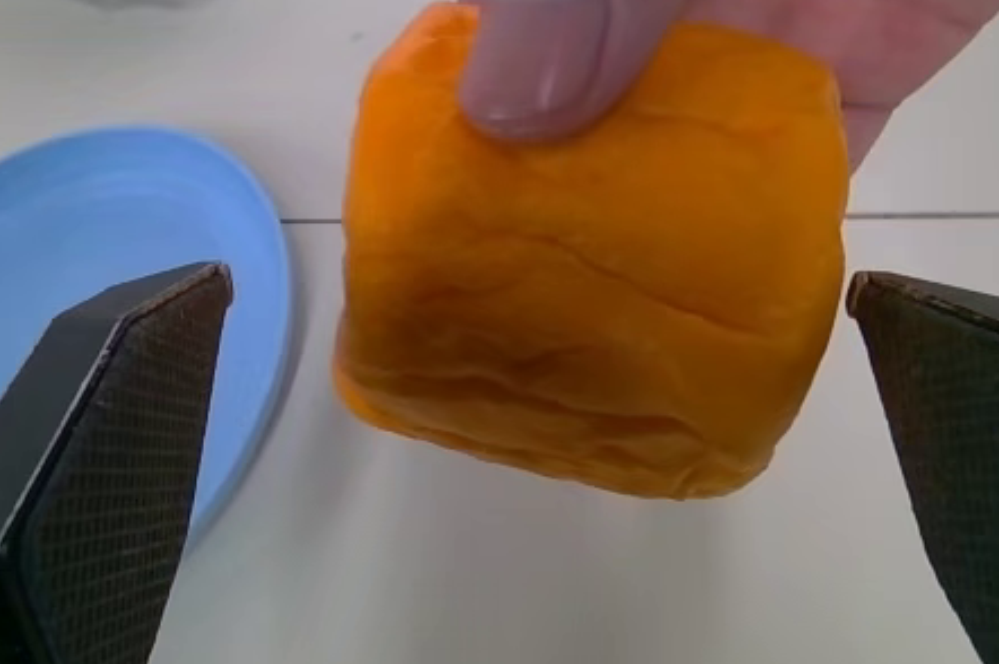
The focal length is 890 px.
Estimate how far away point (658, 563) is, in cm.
21.4
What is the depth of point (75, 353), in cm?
7.3
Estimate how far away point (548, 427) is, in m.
0.102
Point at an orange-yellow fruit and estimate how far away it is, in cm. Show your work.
Location: (595, 260)
Opposite edges: (344, 232), (842, 275)
Span in pixels = √((842 - 344)² + (275 - 232)²) = 500 px
Physical span ≈ 5.3 cm
Depth = focal length × physical span / span in pixels = 890 × 5.3 / 500 = 9.4 cm
